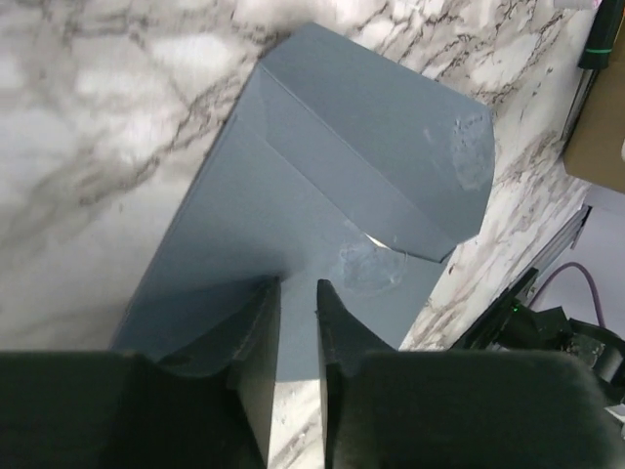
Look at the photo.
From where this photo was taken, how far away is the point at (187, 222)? 0.114 m.
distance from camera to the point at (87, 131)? 0.085 m.
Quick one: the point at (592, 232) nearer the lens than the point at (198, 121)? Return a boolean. False
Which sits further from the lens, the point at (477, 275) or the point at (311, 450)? The point at (477, 275).
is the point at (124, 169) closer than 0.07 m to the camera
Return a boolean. False
